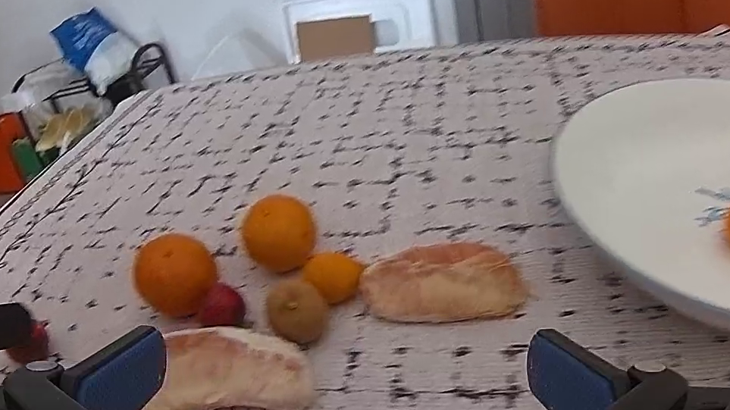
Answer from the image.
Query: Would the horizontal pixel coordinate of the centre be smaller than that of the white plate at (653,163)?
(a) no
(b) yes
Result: b
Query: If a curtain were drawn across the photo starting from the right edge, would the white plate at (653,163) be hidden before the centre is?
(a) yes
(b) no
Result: a
